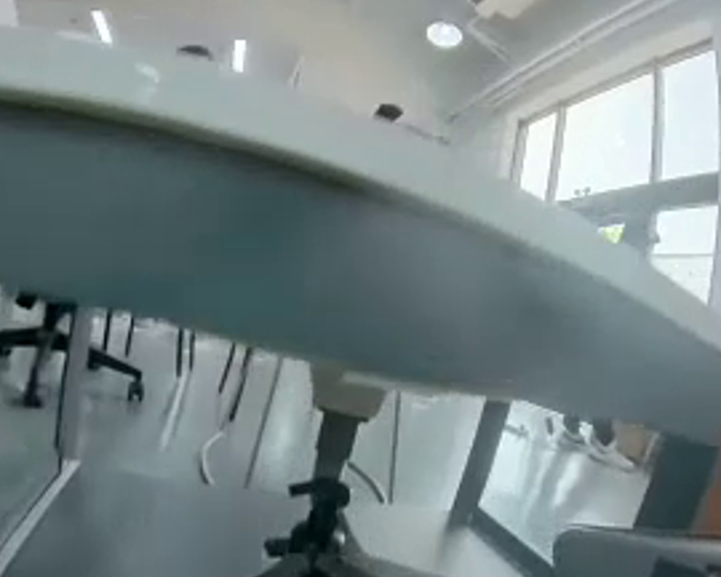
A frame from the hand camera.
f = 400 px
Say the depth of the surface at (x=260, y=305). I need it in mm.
179 mm from the camera.
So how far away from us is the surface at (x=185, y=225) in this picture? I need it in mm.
The camera is 166 mm from the surface at (x=185, y=225).
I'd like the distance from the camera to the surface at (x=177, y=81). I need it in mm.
It's roughly 155 mm from the lens.
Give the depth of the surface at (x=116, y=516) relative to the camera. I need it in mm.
It's about 359 mm away.
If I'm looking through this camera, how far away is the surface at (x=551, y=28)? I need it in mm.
Somewhere near 4989 mm.
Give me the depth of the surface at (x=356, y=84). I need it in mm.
6154 mm, roughly.
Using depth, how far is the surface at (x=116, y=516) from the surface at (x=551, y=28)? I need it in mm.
~6661 mm
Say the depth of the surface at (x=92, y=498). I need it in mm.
378 mm.
